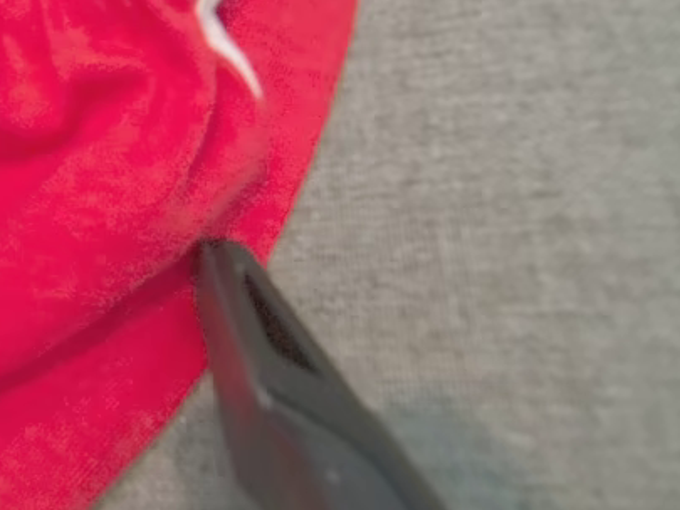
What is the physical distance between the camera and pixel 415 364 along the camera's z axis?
0.326 feet

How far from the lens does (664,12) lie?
12.1 centimetres

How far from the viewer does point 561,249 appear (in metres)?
0.107

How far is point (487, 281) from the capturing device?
0.344 feet

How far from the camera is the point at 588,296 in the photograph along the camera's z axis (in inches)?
4.13

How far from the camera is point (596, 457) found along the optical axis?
3.83 inches

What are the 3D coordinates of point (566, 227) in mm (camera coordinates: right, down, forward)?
(25, -3, 108)

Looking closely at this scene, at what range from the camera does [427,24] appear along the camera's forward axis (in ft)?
0.396

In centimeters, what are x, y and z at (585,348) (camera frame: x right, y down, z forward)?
(2.5, 1.0, 10.2)

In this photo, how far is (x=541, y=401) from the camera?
100mm

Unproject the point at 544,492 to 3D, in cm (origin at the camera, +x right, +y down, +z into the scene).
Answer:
(1.9, 2.4, 9.5)

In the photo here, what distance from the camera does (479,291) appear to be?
0.104 metres
